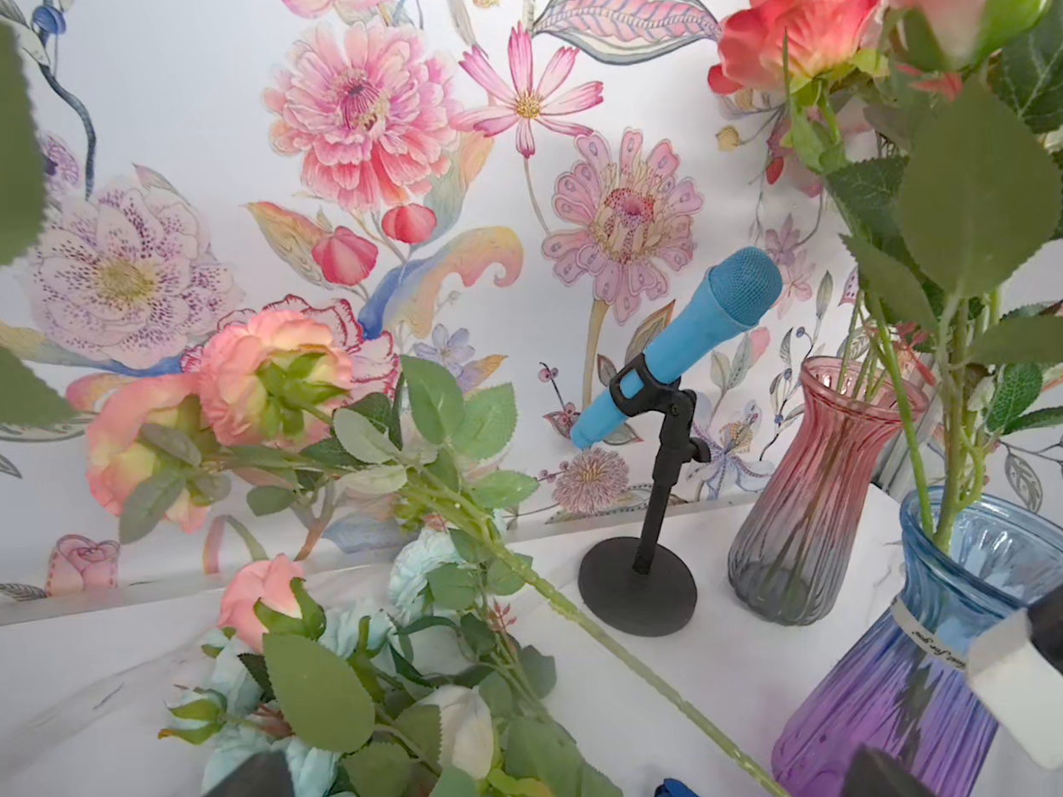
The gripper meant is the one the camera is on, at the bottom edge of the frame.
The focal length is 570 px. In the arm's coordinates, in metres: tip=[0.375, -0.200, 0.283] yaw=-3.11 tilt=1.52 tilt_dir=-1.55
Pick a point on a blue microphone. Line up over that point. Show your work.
Blue microphone: pixel (739, 289)
Going straight down, the gripper lands: below the image
Gap right in the image ≈ 0.111 m
Gap up in the image ≈ 0.319 m
Image right, in the arm's axes = (cos(yaw), sin(yaw)) = (cos(-3.11), sin(-3.11)) = (-1.000, -0.032)
Image up, in the arm's axes = (-sin(yaw), cos(yaw)) = (0.032, -1.000)
Move = gap right · image right + gap up · image up = 0.111 · (-1.000, -0.032) + 0.319 · (0.032, -1.000) = (-0.101, -0.323) m
Goal = tip + move = (0.375, -0.200) + (-0.101, -0.323) = (0.274, -0.523) m
Distance to move = √((-0.101)² + (-0.323)²) = 0.338 m
Lined up before moving (within 0.02 m)? 0.338 ≥ 0.02, so no
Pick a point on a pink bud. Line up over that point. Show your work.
Pink bud: pixel (411, 222)
Going straight down, the gripper lands: below the image
Gap right in the image ≈ -0.120 m
Gap up in the image ≈ 0.397 m
Image right, in the arm's axes = (cos(yaw), sin(yaw)) = (cos(-3.11), sin(-3.11)) = (-1.000, -0.032)
Image up, in the arm's axes = (-sin(yaw), cos(yaw)) = (0.032, -1.000)
Move = gap right · image right + gap up · image up = -0.120 · (-1.000, -0.032) + 0.397 · (0.032, -1.000) = (0.133, -0.393) m
Goal = tip + move = (0.375, -0.200) + (0.133, -0.393) = (0.508, -0.593) m
Distance to move = √(0.133² + (-0.393)²) = 0.415 m
Lined up before moving (within 0.02 m)? 0.415 ≥ 0.02, so no
